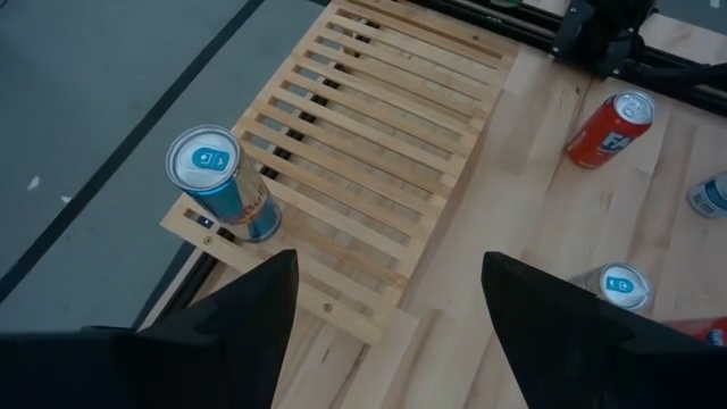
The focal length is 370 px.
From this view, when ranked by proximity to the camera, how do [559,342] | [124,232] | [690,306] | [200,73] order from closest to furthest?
[559,342] < [690,306] < [124,232] < [200,73]

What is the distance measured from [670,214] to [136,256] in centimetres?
156.6

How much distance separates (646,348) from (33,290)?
5.963ft

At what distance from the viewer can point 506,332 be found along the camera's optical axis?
3.72 inches

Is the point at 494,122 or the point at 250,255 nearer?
the point at 250,255

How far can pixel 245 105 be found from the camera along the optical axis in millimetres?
1618

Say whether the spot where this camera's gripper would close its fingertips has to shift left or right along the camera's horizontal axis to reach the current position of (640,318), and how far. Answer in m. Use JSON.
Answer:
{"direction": "right", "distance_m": 0.041}

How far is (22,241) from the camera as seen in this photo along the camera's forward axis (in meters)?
1.402

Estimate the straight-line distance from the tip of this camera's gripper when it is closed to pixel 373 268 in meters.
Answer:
0.251

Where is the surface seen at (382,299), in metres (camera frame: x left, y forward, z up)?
(-0.015, 0.347, -0.086)

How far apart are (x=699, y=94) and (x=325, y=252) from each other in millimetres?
698

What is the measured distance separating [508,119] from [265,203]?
469 mm

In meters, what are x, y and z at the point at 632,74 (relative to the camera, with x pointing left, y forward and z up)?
(-0.462, 0.632, 0.233)

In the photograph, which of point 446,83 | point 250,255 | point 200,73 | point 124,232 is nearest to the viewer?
point 250,255

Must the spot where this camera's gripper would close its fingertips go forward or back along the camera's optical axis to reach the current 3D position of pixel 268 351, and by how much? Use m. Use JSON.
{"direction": "back", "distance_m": 0.029}

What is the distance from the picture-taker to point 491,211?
1.832ft

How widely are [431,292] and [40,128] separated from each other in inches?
75.43

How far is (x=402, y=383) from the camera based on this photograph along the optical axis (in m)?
0.473

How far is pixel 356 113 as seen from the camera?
438 mm

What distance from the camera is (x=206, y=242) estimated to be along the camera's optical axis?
1.213 ft

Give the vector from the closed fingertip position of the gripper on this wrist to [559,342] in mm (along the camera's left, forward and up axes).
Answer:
(-29, -36, -8)

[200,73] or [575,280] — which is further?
[200,73]

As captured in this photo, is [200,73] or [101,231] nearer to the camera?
[101,231]

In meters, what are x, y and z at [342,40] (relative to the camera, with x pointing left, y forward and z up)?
(0.030, 0.466, 0.214)

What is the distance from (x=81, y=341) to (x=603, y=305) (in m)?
0.085

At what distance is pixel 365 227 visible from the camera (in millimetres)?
371

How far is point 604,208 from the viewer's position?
55.9 cm
